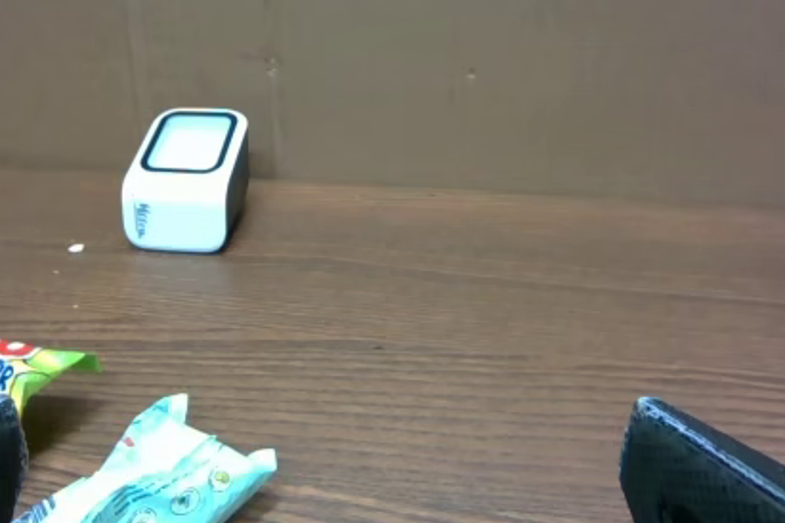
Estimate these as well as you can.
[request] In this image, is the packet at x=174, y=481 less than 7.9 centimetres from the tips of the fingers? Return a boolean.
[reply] false
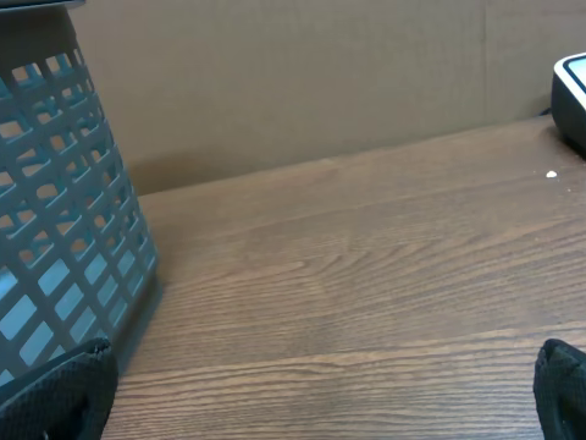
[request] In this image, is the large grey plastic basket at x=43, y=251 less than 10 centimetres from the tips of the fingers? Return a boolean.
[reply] false
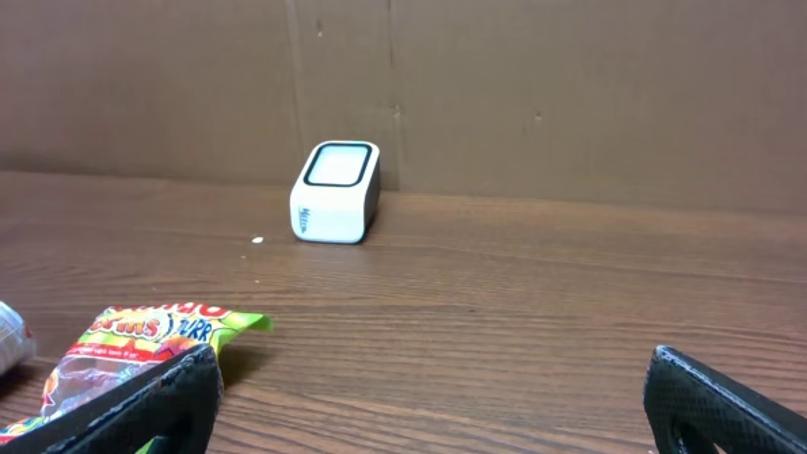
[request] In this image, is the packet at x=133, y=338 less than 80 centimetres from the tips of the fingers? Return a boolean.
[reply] true
